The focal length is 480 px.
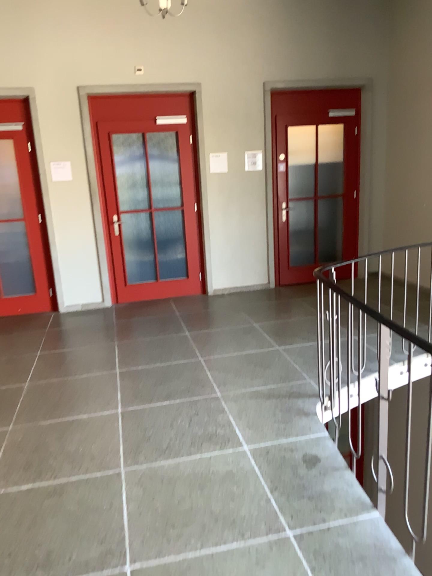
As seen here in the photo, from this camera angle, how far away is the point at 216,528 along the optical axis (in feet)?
6.91

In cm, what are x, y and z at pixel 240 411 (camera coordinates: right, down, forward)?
(17, 84, 309)

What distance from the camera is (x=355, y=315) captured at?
230cm

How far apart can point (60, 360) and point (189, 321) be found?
133 cm

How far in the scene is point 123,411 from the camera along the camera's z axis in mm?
3154

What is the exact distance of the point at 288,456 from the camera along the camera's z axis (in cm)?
259

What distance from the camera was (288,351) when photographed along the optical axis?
4031 millimetres

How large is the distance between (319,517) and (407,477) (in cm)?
47

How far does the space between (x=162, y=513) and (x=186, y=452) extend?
49cm

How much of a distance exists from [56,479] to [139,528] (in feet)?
2.06

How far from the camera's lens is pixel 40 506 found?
2305 millimetres

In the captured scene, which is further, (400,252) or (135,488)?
(400,252)

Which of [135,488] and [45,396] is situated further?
[45,396]

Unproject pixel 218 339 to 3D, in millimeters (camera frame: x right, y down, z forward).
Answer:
(29, 528, 4348)

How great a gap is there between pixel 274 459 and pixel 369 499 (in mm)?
531

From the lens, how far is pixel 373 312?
7.41 ft

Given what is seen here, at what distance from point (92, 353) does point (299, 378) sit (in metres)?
1.83

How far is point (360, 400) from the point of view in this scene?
2338mm

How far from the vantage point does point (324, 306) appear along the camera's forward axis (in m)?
2.84

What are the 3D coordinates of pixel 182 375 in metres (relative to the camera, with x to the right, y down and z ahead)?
(-0.25, 0.72, 3.66)
